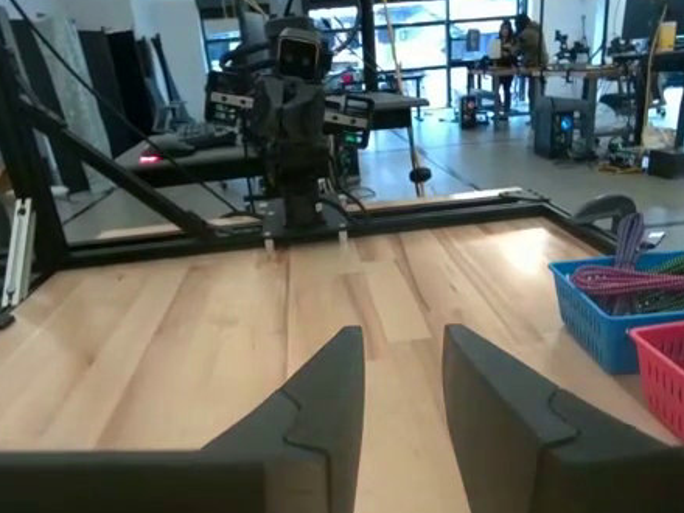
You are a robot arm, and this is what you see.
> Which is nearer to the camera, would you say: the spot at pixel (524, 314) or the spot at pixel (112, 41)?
The spot at pixel (524, 314).
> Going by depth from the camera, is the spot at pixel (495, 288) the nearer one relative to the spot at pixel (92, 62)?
Yes.
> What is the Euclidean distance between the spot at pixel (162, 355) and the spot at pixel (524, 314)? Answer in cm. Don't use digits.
Thirty-five centimetres.
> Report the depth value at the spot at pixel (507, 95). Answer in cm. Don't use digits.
Five hundred twenty-three centimetres.
